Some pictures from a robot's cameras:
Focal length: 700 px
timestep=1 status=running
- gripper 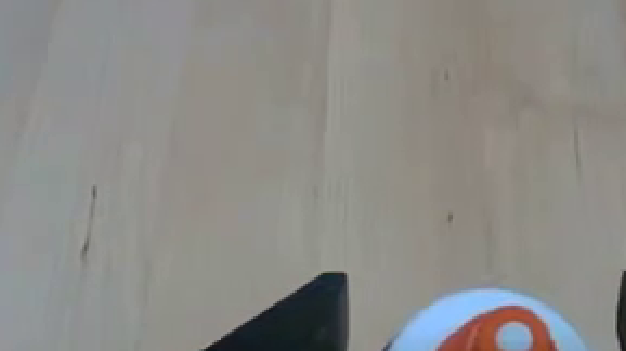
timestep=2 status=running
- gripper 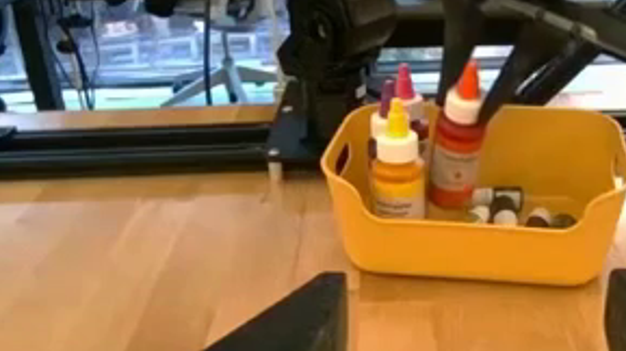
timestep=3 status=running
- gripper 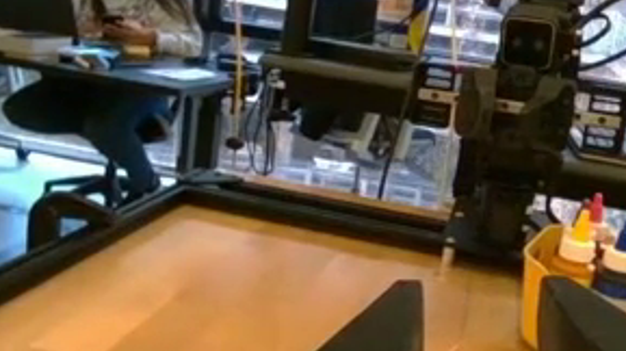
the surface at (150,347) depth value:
509 millimeters
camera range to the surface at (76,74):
2009 millimeters
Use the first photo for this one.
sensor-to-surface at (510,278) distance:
185 millimeters
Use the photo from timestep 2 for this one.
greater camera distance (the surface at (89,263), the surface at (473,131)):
the surface at (89,263)
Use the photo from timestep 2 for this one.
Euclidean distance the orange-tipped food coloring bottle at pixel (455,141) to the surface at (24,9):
1893 millimeters
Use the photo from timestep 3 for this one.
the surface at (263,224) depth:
791 millimeters
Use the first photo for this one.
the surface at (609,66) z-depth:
214 millimeters
